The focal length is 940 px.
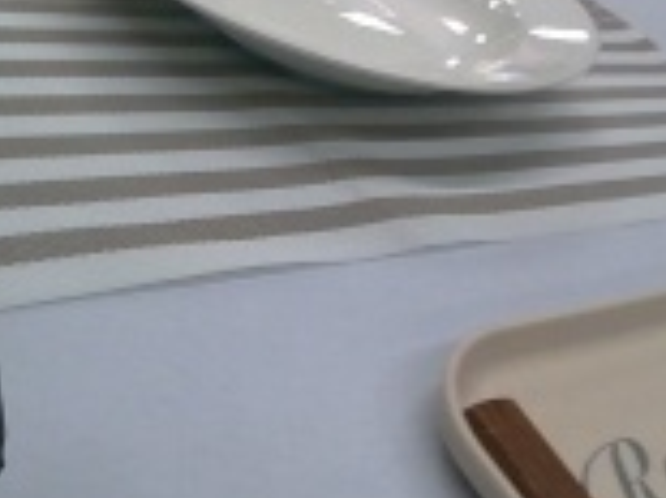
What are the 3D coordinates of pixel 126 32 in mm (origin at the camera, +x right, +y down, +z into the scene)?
(-75, -80, 345)

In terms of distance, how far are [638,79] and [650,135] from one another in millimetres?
61

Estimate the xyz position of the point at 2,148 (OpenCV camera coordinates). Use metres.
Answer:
(-0.094, -0.029, 0.267)

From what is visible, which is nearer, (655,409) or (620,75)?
(655,409)

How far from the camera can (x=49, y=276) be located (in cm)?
23.0

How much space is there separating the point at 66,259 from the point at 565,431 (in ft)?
0.437

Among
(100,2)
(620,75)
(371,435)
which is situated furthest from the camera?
(620,75)

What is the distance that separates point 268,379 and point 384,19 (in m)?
0.230

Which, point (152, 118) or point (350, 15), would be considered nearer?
point (152, 118)

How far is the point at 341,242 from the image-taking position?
0.278 meters

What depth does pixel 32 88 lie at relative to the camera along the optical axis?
296 millimetres

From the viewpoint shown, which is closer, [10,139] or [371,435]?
[371,435]

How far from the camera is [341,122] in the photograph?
0.337m

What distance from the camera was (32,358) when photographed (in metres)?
0.209

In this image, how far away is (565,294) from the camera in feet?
0.955

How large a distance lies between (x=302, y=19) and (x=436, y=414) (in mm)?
208

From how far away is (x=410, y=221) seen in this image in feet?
0.981

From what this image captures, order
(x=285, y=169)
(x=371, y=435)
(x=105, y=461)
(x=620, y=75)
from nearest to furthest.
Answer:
(x=105, y=461), (x=371, y=435), (x=285, y=169), (x=620, y=75)

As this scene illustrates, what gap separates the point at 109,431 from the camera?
199mm

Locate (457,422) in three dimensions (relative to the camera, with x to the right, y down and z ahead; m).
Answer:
(0.028, 0.039, 0.208)

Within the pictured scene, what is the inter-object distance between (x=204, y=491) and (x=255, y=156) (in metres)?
0.134

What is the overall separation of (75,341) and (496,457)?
100mm

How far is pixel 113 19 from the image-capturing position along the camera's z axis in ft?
1.150
